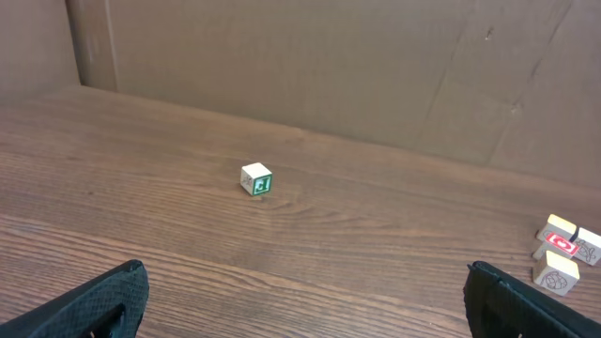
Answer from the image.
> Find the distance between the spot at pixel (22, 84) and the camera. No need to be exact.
552 millimetres
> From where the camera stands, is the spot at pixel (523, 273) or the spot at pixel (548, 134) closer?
The spot at pixel (523, 273)
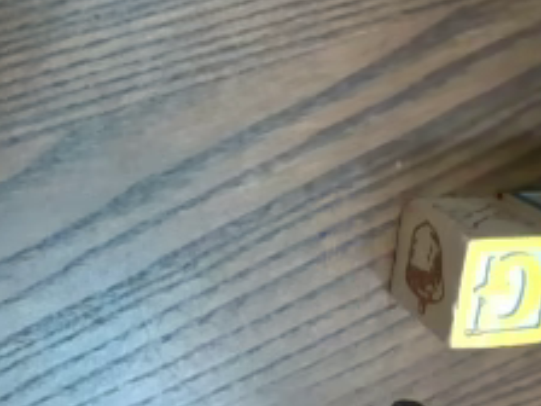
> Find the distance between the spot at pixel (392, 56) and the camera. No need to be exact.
206 millimetres
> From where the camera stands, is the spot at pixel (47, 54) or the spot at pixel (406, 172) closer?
The spot at pixel (47, 54)
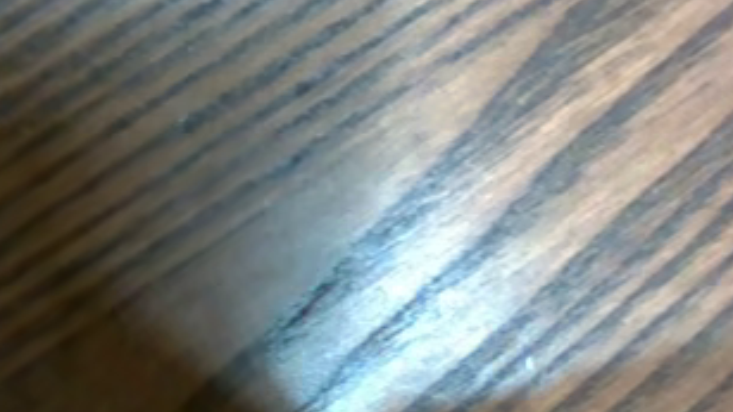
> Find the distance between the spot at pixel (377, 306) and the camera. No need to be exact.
92 millimetres
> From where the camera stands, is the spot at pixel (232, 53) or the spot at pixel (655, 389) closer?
The spot at pixel (232, 53)
